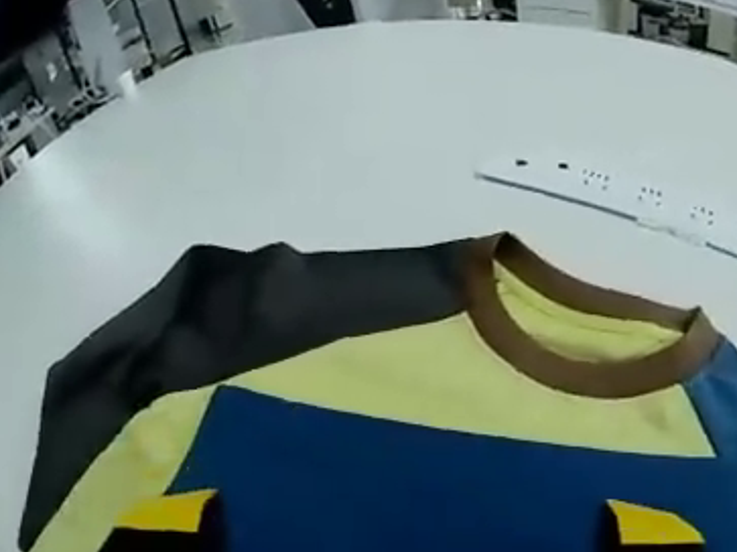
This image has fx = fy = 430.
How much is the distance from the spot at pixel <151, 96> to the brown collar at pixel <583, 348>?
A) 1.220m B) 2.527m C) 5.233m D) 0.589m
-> A) 1.220m
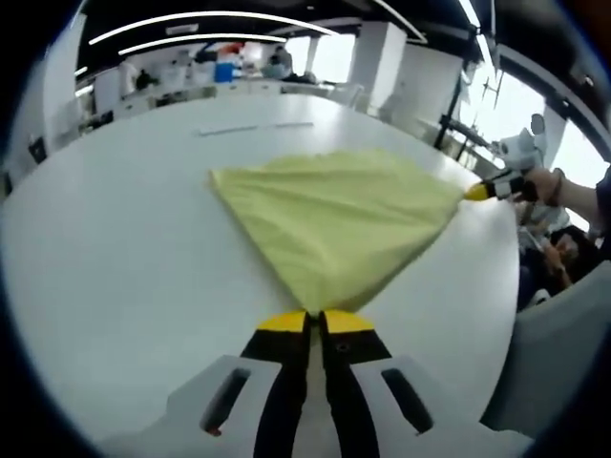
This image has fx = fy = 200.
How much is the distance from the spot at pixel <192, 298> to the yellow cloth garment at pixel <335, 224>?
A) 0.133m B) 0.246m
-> A) 0.133m
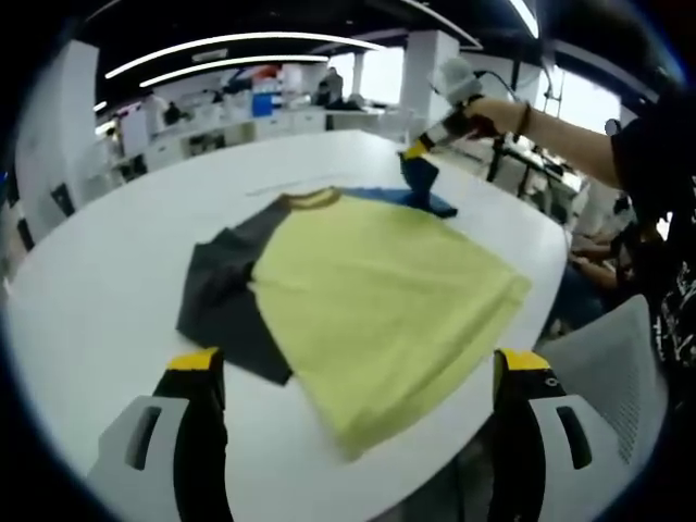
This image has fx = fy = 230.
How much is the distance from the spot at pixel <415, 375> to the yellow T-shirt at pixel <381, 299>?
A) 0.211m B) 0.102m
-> B) 0.102m
